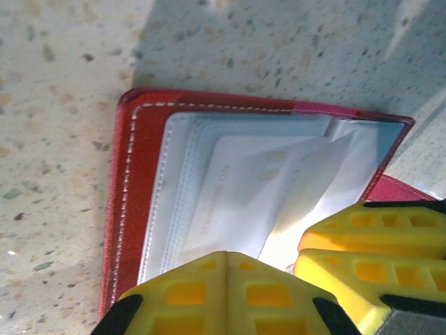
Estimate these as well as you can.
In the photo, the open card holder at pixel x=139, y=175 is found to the left of the gripper.
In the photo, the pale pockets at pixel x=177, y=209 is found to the left of the gripper.
